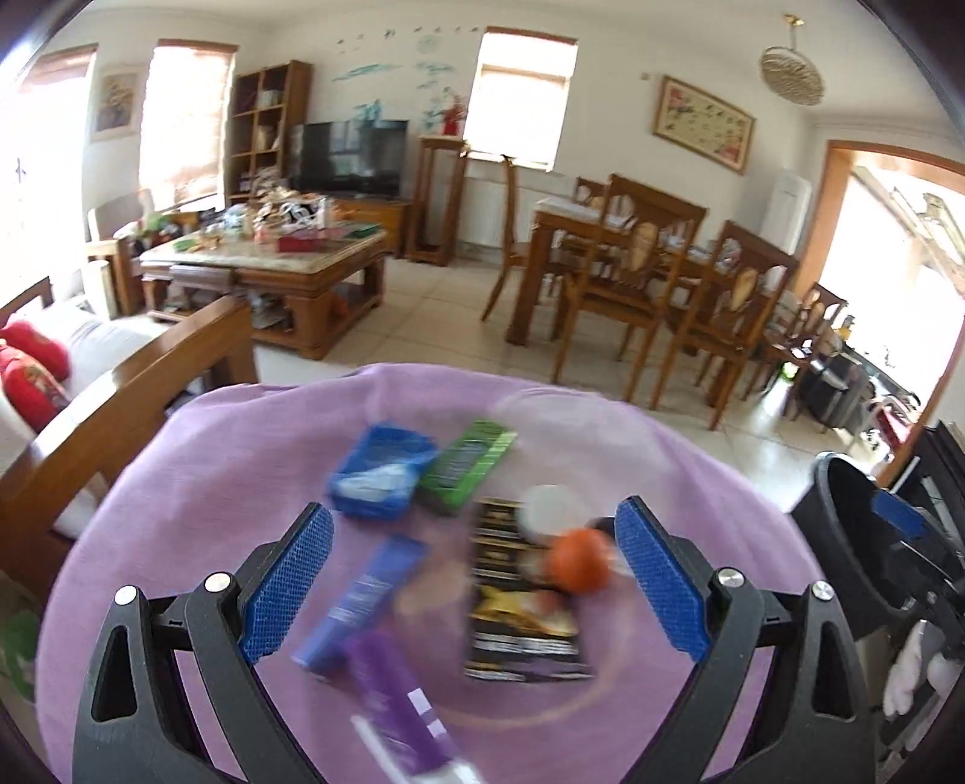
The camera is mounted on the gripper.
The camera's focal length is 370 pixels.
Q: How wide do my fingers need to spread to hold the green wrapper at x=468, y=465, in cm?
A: approximately 3.2 centimeters
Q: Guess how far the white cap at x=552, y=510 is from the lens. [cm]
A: approximately 21.8 centimeters
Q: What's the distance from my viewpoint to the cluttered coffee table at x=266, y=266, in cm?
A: approximately 134.8 centimeters
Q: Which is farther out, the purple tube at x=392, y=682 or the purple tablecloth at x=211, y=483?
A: the purple tablecloth
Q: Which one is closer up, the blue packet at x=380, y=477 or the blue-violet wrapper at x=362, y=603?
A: the blue-violet wrapper
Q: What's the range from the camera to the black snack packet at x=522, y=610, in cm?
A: approximately 17.6 centimeters
